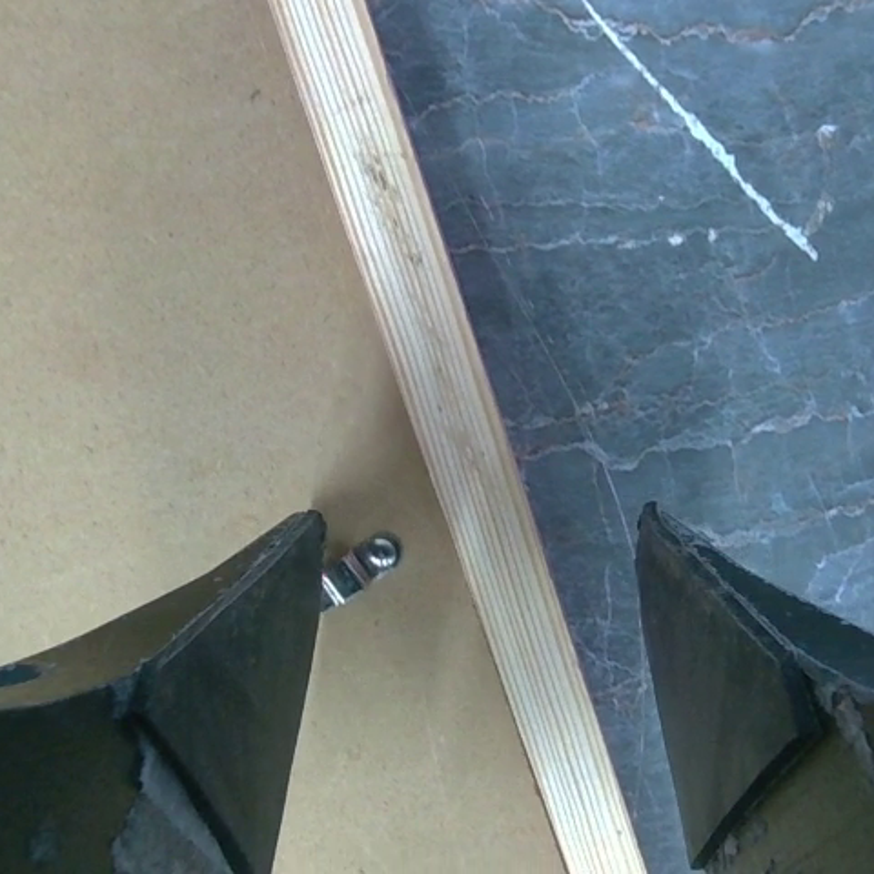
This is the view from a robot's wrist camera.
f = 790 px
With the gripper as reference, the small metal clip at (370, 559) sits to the left.
